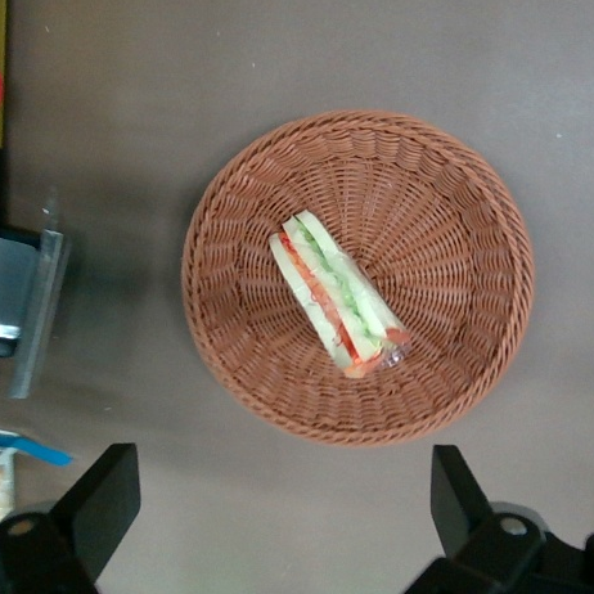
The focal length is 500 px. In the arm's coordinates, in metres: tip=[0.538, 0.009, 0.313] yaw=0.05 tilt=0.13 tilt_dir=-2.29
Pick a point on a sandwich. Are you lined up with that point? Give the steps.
Sandwich: pixel (336, 292)
Where the gripper would land: (334, 284)
Gap right in the picture ≈ 0.001 m
Gap up in the picture ≈ -0.005 m
Picture right, in the arm's axes = (cos(yaw), sin(yaw)) = (cos(0.05), sin(0.05)) = (0.999, 0.050)
Picture up, in the arm's axes = (-sin(yaw), cos(yaw)) = (-0.050, 0.999)
Move = gap right · picture right + gap up · picture up = 0.001 · (0.999, 0.050) + (-0.005) · (-0.050, 0.999) = (0.001, -0.005) m
Target = tip + move = (0.538, 0.009) + (0.001, -0.005) = (0.539, 0.004) m
Length of the move = √(0.001² + (-0.005)²) = 0.005 m
Lined up (within 0.02 m)? 0.005 < 0.02, so yes
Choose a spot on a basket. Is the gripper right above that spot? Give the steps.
Basket: pixel (466, 221)
Where the gripper would land: (334, 284)
Gap right in the picture ≈ 0.109 m
Gap up in the picture ≈ 0.040 m
Picture right, in the arm's axes = (cos(yaw), sin(yaw)) = (cos(0.05), sin(0.05)) = (0.999, 0.050)
Picture up, in the arm's axes = (-sin(yaw), cos(yaw)) = (-0.050, 0.999)
Move = gap right · picture right + gap up · picture up = 0.109 · (0.999, 0.050) + 0.040 · (-0.050, 0.999) = (0.107, 0.045) m
Target = tip + move = (0.538, 0.009) + (0.107, 0.045) = (0.645, 0.054) m
Length of the move = √(0.107² + 0.045²) = 0.116 m
Lined up (within 0.02 m)? 0.116 ≥ 0.02, so no
